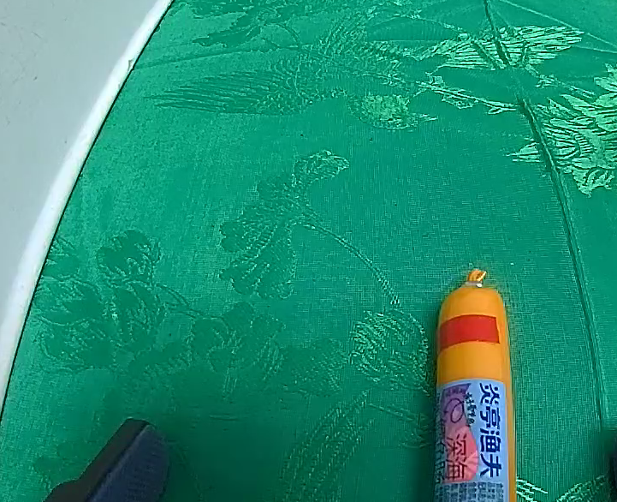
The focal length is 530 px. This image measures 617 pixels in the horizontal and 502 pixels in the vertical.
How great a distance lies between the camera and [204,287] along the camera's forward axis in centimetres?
14.5

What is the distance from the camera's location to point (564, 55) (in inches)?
7.86

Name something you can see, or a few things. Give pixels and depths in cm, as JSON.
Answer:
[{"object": "green cloth", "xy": [347, 97], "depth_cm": 19.1}]

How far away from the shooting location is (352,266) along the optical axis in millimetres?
142

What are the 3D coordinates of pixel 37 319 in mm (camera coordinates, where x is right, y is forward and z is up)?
(-84, 145, -19)

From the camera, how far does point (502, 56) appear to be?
0.657ft

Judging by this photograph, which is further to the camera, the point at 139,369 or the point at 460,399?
the point at 139,369

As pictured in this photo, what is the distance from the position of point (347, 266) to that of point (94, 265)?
0.08m

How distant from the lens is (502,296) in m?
0.13

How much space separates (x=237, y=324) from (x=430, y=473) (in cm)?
6.1

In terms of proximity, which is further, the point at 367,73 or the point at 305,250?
the point at 367,73

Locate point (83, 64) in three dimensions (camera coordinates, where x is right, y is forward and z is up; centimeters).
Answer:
(-8.9, 18.4, 7.2)

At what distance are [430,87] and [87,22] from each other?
0.14 metres

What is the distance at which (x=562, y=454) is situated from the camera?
102 mm

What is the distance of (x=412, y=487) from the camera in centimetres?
10.4

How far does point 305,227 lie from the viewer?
15.4 centimetres

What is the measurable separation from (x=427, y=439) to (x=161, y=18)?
249 mm

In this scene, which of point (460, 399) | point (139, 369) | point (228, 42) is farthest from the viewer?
point (228, 42)
